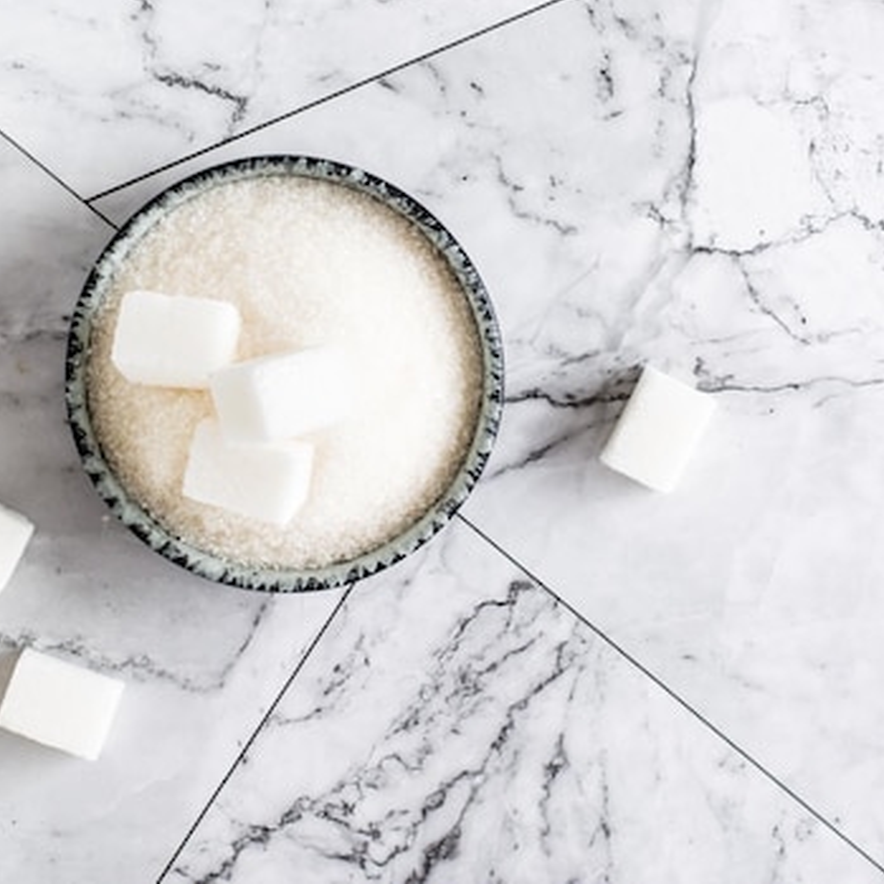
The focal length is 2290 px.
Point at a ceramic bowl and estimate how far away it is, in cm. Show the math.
Position in the image: (160, 528)
Edges: (69, 401), (500, 355)
Size in pixels = √((500 - 69)² + (401 - 355)²) = 433 px
Actual size ≈ 7.5 cm
Distance = focal length · actual size / size in pixels = 2290 · 7.5 / 433 = 39.7 cm
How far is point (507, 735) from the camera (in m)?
0.43
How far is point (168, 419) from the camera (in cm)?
39.3
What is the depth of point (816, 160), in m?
0.43
